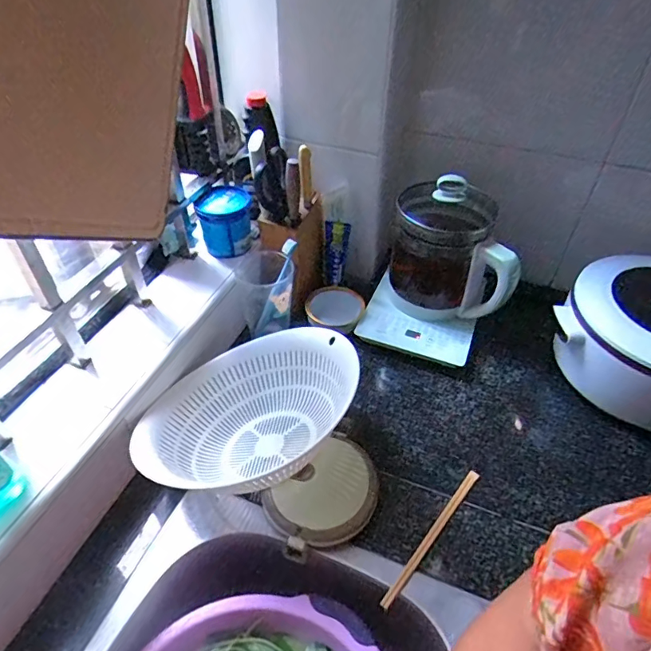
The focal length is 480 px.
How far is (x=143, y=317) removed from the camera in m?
0.678

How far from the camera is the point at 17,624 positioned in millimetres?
517

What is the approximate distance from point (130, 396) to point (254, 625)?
312 mm

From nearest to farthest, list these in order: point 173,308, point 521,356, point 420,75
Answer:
point 420,75 → point 173,308 → point 521,356

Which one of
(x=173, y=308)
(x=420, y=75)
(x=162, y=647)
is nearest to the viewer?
(x=162, y=647)

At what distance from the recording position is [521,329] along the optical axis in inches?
29.72

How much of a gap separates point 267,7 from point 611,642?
0.933 m

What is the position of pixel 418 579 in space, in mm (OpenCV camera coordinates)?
(105, 287, 537)

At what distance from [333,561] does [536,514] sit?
0.876 ft

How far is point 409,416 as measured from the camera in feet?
2.293

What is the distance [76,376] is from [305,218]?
0.406 meters

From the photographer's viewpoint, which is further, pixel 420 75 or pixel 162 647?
pixel 420 75

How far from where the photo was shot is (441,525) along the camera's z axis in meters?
0.585

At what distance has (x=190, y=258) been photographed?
77.7cm

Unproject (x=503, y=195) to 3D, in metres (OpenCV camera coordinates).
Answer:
(0.277, -0.201, 0.738)

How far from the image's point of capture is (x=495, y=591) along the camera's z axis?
53.4 centimetres

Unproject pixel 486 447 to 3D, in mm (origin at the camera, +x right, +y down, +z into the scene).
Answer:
(228, 172, 674)

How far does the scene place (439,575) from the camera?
0.544m

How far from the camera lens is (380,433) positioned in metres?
0.669

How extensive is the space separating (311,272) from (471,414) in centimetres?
35.1

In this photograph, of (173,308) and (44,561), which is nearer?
(44,561)

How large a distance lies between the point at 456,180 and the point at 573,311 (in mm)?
261

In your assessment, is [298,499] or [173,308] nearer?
[298,499]
